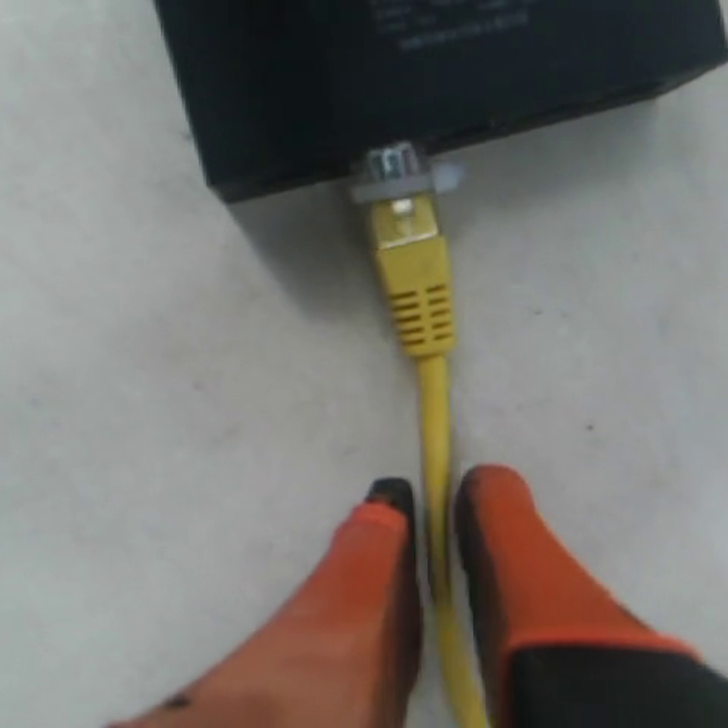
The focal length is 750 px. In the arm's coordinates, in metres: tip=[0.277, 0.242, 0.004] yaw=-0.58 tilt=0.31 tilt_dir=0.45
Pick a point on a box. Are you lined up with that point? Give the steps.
Box: at (437, 78)
Spot straight below the gripper: (439, 533)
Error right in the picture ≈ -0.004 m
Error up in the picture ≈ 0.070 m
Picture right, in the arm's axes = (cos(yaw), sin(yaw)) = (cos(-0.58), sin(-0.58)) = (0.836, -0.548)
Picture up, in the arm's axes = (-sin(yaw), cos(yaw)) = (0.548, 0.836)
Move = error right × picture right + error up × picture up = -0.004 × (0.836, -0.548) + 0.070 × (0.548, 0.836) = (0.035, 0.061) m
Target = tip + move = (0.277, 0.242) + (0.035, 0.061) = (0.312, 0.303) m
Distance to move = √(0.035² + 0.061²) = 0.070 m
Lined up (within 0.02 m)? 0.070 ≥ 0.02, so no
